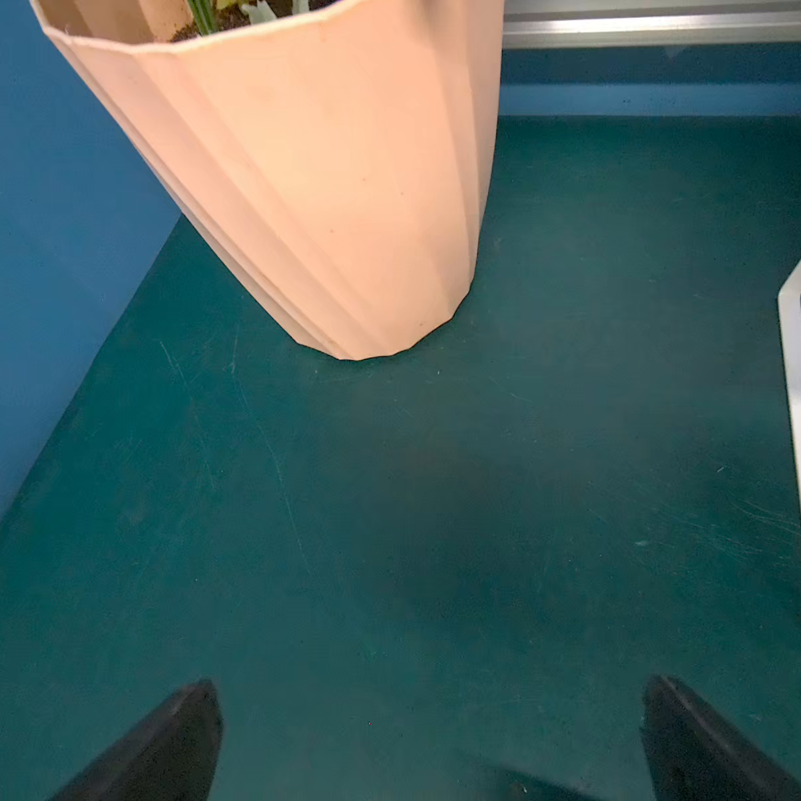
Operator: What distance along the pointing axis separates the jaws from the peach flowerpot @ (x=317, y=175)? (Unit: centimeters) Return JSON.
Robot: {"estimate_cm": 12.4}
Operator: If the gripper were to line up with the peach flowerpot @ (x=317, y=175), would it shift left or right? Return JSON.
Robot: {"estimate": "left"}
